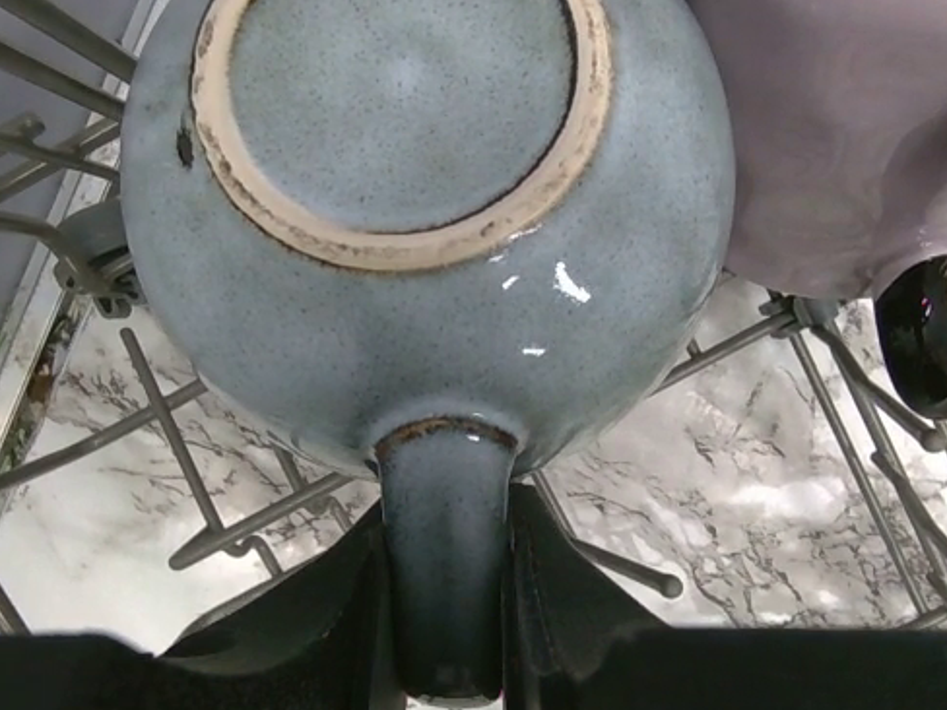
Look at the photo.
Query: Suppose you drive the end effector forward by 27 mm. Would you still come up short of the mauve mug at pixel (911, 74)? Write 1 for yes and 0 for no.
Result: 0
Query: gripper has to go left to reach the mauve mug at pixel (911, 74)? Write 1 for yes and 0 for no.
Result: 0
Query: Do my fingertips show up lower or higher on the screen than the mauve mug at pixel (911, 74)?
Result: lower
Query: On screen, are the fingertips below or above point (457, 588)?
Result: above
